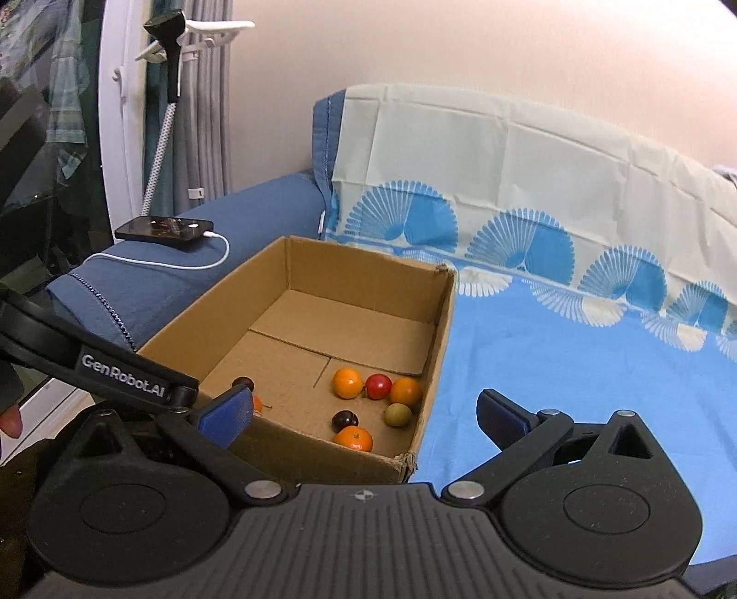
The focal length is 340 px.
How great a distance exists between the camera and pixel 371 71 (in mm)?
813

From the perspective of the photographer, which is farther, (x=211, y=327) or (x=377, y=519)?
(x=211, y=327)

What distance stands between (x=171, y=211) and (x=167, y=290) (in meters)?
0.647

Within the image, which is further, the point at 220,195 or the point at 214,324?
the point at 220,195

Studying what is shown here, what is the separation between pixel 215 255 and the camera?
45.6 centimetres

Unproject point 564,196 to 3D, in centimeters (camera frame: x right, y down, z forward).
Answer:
(46.2, -26.2, 67.7)

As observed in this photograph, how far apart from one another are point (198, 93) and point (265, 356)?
0.889 m

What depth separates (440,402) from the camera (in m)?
0.451

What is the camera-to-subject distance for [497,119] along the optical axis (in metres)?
0.665

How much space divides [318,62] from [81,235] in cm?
131.3

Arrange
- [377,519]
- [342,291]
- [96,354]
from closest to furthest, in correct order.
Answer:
[377,519], [96,354], [342,291]

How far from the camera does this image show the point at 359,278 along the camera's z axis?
21.74 inches

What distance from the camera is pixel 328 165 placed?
0.810m

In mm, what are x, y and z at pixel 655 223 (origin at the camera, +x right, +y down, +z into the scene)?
(720, -211, 611)

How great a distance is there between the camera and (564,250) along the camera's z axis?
0.715 meters

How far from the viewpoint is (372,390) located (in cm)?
40.4

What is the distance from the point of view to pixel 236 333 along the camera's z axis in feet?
1.545

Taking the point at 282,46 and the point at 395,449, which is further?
the point at 282,46

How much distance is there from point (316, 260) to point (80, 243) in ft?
4.796

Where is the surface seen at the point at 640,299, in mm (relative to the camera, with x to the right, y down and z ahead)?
(705, -24, 677)

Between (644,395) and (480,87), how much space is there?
0.822 meters

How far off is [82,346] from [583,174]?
2.910 ft

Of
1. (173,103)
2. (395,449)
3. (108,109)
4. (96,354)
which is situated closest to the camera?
(96,354)
